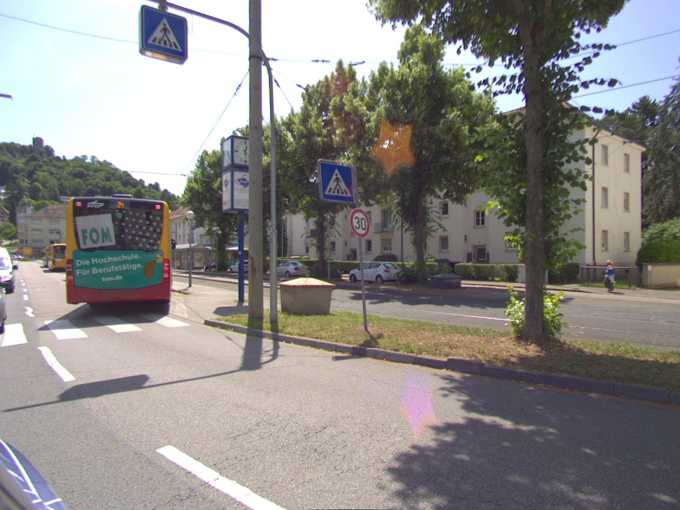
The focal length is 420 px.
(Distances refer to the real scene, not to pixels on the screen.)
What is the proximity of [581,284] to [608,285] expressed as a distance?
443cm

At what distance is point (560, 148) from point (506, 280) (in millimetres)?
22274

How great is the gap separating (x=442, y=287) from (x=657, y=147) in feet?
109

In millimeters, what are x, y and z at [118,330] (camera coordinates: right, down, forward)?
(-4866, 1621, 9523)

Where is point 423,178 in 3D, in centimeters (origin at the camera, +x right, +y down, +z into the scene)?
(441, -388, 2203)

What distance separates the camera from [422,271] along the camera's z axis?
2334 cm

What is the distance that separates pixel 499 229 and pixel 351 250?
19.5 m

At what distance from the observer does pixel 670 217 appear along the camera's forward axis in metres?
38.1

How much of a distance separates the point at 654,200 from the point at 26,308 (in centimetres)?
4963

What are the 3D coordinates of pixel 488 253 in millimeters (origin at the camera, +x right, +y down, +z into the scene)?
(11941, -129, 33493)

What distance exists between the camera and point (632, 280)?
858 inches

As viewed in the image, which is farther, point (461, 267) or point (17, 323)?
point (461, 267)

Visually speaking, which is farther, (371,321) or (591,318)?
(591,318)

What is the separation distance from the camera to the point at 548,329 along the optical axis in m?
6.67

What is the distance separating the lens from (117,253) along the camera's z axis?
1159 centimetres

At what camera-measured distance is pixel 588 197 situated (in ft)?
21.3

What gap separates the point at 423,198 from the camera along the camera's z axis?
2165 cm

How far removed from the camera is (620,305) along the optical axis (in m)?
14.8

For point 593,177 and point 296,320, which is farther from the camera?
point 296,320

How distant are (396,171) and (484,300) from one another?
9362 millimetres

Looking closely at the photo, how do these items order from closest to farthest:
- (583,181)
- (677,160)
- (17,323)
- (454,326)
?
1. (583,181)
2. (454,326)
3. (17,323)
4. (677,160)

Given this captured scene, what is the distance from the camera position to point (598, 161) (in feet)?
19.3

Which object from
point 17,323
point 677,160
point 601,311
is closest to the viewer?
point 17,323
